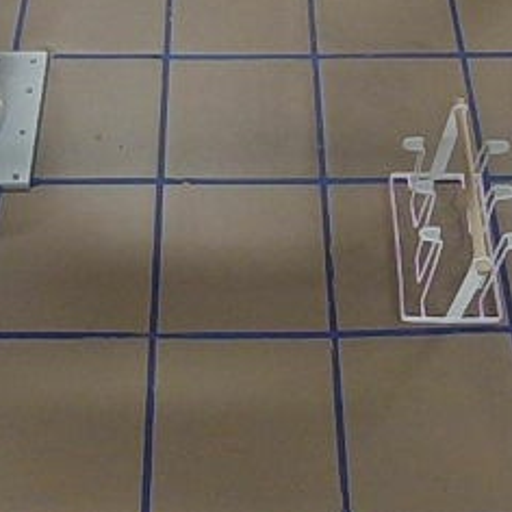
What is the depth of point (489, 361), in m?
1.040
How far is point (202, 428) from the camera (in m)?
1.003
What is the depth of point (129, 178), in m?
1.183
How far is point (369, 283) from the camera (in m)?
1.098
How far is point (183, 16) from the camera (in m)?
1.346
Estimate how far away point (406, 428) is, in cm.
99.9
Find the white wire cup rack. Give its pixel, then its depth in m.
(450, 257), 1.115 m
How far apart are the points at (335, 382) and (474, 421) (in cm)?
17.8
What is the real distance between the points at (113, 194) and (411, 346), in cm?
47.3
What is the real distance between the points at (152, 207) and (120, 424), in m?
0.317
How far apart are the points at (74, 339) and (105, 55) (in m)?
0.489
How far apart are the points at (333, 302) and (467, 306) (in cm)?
17.8
